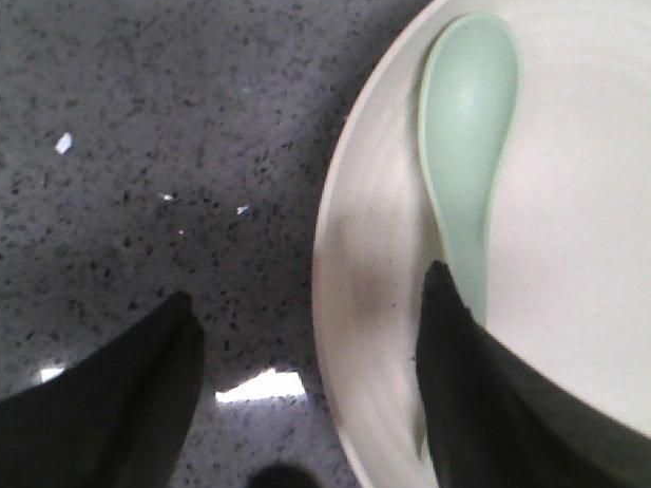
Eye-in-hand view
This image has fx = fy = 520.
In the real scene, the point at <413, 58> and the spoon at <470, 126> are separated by 0.031 m, point to point.
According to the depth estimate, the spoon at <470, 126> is 0.175 m from the camera.
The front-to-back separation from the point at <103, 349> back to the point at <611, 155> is 0.115 m.
